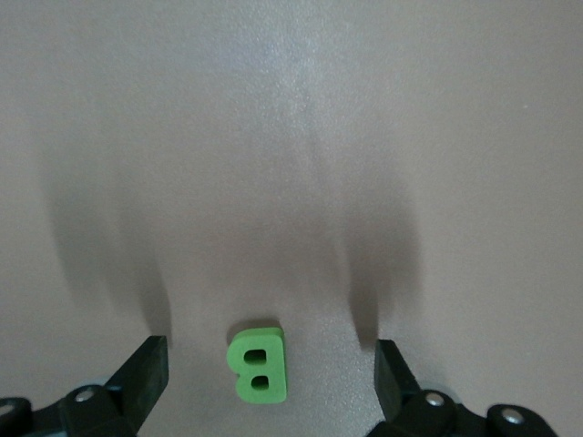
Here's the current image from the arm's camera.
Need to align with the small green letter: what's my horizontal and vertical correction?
0.7 centimeters left and 0.4 centimeters up, roughly.

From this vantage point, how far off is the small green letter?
That's 15.7 centimeters.

